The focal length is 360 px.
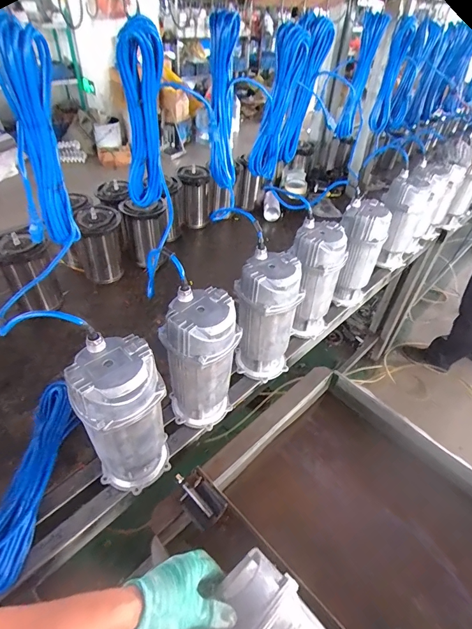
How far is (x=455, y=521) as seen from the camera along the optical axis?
76.5cm

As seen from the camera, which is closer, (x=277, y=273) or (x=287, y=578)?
(x=287, y=578)

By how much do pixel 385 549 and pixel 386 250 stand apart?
888 mm

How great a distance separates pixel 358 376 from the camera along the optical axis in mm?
1953

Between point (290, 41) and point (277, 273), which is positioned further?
point (290, 41)

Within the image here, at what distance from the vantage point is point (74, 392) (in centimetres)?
49.9

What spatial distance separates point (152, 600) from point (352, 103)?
149.4 centimetres

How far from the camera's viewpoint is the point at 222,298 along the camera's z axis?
652 millimetres

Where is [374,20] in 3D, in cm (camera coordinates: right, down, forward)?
(43.1, -91.3, 112.0)

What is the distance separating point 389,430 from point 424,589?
309mm

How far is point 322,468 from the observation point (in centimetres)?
89.2

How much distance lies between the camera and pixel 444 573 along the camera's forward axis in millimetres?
733

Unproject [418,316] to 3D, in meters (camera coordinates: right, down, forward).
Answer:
(1.222, 0.013, 2.417)

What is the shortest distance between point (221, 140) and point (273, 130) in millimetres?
217

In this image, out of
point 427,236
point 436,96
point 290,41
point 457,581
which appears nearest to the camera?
point 457,581

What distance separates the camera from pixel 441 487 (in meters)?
0.798

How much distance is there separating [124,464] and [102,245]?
26.44 inches

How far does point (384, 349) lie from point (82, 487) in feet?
5.684

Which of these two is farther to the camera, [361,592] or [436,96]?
[436,96]

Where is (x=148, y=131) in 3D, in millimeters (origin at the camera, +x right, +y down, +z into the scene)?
(-180, -379, 749)

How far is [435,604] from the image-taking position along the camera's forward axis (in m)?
0.712

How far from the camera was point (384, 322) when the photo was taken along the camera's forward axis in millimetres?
1910

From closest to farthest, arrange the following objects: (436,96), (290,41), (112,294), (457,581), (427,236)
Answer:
(457,581), (290,41), (112,294), (427,236), (436,96)
